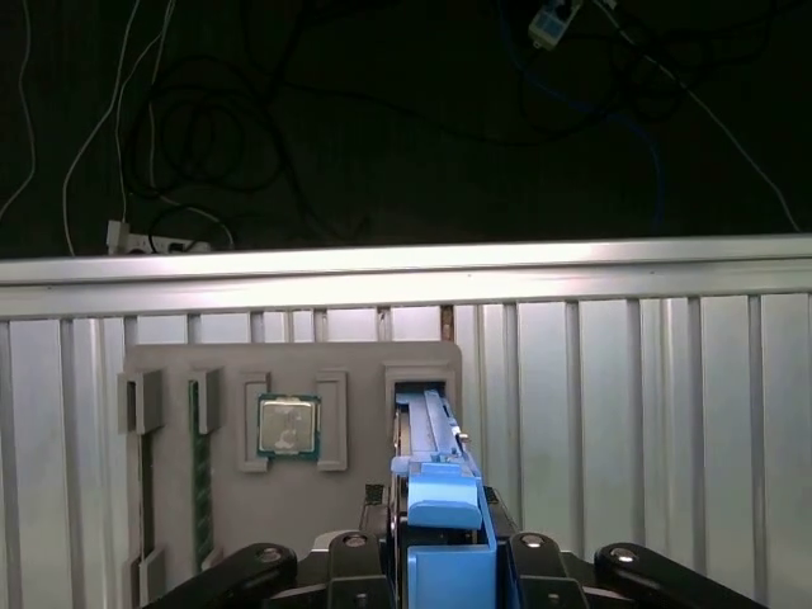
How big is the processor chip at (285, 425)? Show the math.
Physical size ≈ 3.4 cm
Edge pixels: (259, 425), (318, 426)
Apparent size = √((318 − 259)² + (426 − 425)²) = 59 px
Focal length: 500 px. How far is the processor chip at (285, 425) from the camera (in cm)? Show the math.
Distance = focal length × physical size / apparent size = 500 × 3.4 / 59 = 28.8 cm
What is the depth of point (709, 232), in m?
1.163
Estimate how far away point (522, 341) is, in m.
0.319
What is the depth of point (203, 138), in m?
1.135
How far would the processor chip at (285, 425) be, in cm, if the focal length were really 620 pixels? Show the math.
Distance = focal length × physical size / apparent size = 620 × 3.4 / 59 = 35.7 cm
